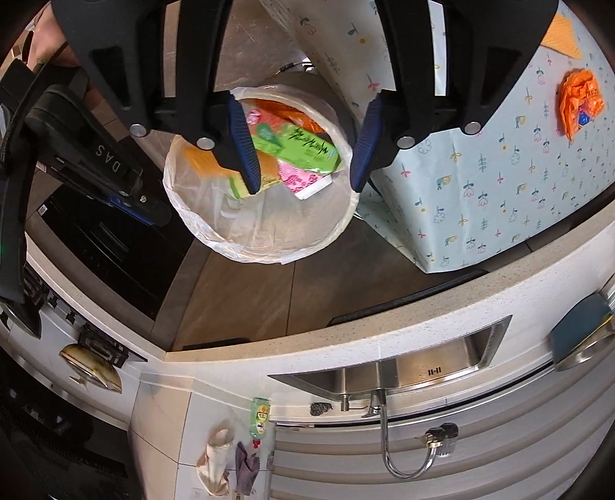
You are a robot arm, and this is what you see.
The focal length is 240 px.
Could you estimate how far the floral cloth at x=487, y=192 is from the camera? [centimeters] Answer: 22.8
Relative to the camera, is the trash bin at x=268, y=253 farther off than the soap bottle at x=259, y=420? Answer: no
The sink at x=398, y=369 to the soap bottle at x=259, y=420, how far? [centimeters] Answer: 56.6
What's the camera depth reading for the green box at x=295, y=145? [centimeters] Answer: 28.3
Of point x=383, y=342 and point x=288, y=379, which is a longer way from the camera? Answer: point x=288, y=379
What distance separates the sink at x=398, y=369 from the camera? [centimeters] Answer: 70.8
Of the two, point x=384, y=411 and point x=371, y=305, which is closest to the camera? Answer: point x=371, y=305
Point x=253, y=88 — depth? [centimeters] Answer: 19.2
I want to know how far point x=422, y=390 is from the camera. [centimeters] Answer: 67.1
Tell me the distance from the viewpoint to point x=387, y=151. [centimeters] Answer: 8.4
